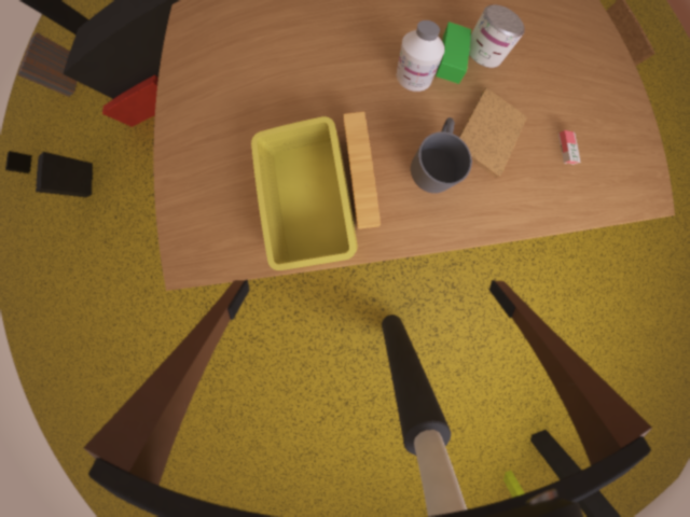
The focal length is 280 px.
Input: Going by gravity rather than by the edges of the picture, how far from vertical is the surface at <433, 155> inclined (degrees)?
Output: 89°.
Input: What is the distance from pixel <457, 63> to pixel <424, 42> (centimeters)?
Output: 10.2 cm.
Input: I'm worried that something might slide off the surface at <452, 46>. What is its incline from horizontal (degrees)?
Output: 0°.
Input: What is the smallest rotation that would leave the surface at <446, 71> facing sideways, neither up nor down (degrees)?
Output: 0°.
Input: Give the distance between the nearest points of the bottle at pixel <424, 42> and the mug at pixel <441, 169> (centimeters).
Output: 7.6 cm.
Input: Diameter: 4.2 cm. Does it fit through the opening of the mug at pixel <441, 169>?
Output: Yes.
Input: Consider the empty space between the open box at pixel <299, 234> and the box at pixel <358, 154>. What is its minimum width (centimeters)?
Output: 0.6 cm.
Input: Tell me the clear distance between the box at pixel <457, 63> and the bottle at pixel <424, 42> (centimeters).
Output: 0.8 cm.
